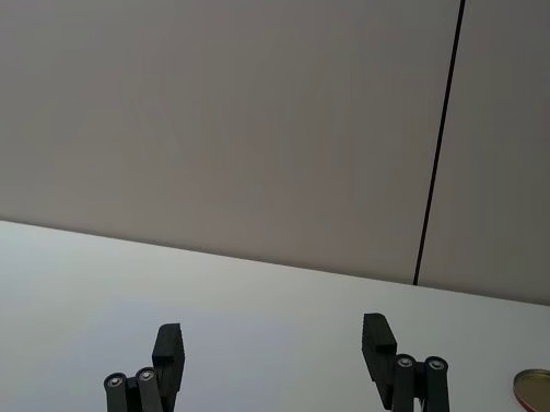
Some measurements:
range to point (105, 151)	0.581 metres
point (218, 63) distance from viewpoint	0.505 metres
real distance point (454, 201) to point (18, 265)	0.548 metres
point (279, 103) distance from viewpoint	0.507 metres
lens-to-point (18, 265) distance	0.542 metres
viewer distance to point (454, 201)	0.505 metres
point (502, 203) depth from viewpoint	0.493 metres
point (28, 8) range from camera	0.530 metres
